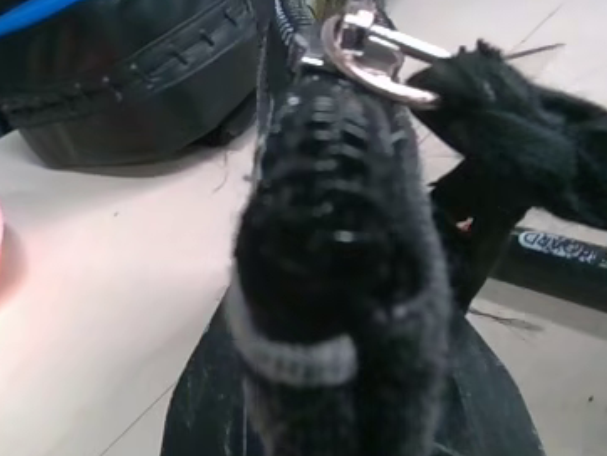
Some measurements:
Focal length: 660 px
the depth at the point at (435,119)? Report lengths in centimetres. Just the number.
7.4

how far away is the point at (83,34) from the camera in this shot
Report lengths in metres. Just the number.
0.373

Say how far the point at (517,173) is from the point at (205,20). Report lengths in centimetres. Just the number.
35.9

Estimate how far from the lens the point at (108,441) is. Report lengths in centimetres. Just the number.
23.6

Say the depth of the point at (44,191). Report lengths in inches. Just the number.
18.4

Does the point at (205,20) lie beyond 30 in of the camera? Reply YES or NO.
NO

